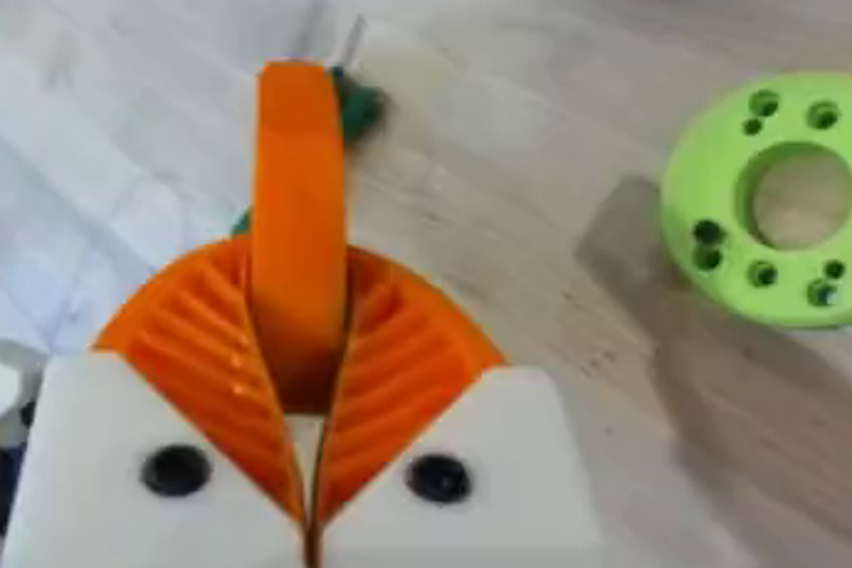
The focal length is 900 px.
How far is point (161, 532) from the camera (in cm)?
12.9
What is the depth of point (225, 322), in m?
0.173
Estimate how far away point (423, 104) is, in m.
0.432
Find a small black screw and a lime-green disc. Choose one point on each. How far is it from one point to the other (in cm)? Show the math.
Small black screw: pixel (435, 475), depth ≈ 13.8 cm
Lime-green disc: pixel (835, 282), depth ≈ 29.6 cm
Difference across the image ≈ 15.7 cm
Depth difference = 29.6 - 13.8 = 15.8 cm
Straight-line distance = √(difference across the image² + depth difference²) = √(15.7² + 15.8²) = 22.3 cm
